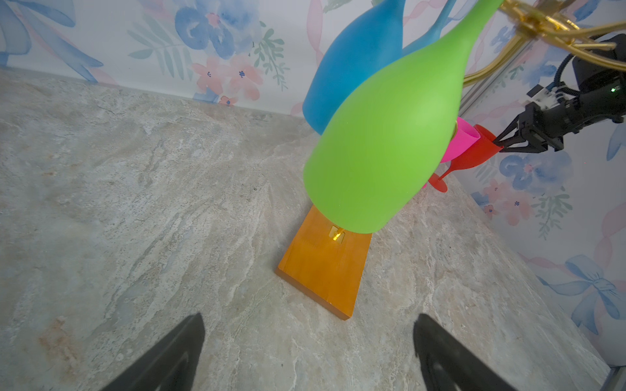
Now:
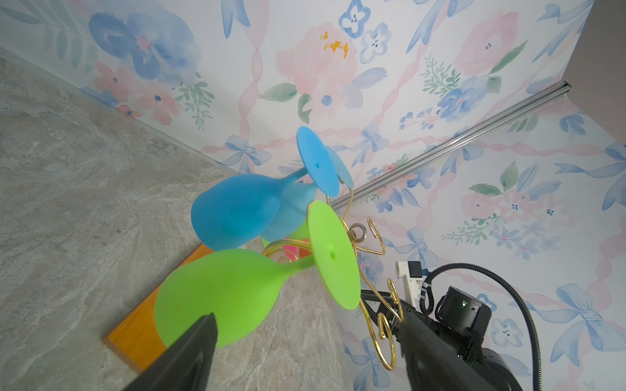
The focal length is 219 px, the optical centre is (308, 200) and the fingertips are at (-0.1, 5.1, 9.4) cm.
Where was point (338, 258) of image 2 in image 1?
out of view
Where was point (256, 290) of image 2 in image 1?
[438, 76]
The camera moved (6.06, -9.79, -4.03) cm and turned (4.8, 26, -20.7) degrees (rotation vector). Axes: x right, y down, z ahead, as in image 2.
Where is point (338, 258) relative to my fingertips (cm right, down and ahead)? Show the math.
In image 1: out of view, so can't triangulate
Depth by eye ≈ 16.3 cm
Right of the camera ≈ 2.2 cm
Down from the camera ≈ 4.0 cm
Offset = (right, down, depth) - fingertips = (2.2, 4.0, 16.3) - (-0.1, 5.1, 9.4) = (2.3, -1.1, 6.9) cm
Between the fingers? no
